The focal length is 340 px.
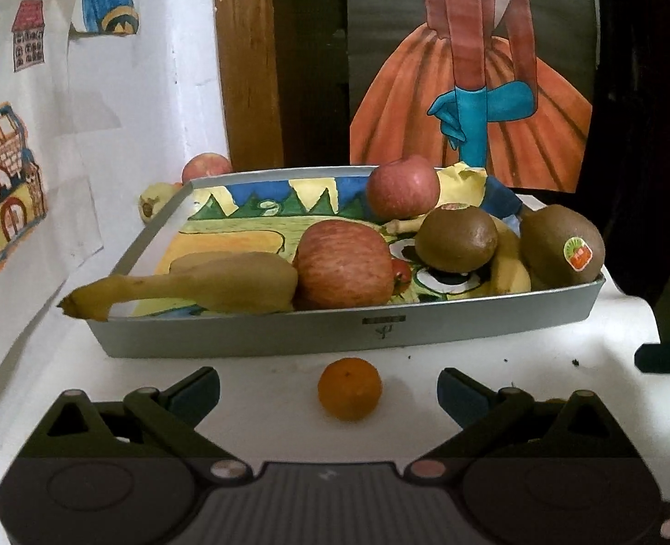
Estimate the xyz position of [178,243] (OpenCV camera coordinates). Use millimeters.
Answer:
(-154, -30, 310)

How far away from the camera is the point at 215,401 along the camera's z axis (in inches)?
5.03

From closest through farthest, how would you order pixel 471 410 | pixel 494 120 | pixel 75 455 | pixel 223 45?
pixel 75 455 < pixel 471 410 < pixel 223 45 < pixel 494 120

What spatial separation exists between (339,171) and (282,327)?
0.261 m

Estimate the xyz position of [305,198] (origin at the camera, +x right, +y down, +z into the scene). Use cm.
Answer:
(-3.4, -8.5, 38.4)

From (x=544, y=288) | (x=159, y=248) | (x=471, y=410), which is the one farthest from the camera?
(x=159, y=248)

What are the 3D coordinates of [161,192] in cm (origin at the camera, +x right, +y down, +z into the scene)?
(-19.1, -9.1, 33.4)

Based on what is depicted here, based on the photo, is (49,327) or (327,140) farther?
(327,140)

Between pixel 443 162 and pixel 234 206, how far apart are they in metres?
0.491

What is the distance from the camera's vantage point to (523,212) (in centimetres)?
29.3

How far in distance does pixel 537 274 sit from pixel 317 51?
1.875 feet

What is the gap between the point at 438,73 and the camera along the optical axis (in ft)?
1.876

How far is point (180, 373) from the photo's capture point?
0.597 feet

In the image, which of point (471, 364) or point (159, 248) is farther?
point (159, 248)

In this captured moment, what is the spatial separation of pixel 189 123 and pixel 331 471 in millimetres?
489

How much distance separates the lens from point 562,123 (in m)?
0.612

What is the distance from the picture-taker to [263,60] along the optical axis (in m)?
0.380

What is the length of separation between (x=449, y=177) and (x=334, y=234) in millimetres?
266

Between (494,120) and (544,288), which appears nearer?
(544,288)

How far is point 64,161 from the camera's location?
204mm

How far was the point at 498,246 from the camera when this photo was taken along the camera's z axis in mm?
234

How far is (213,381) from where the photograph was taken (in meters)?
0.127

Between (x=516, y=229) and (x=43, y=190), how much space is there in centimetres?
41.0
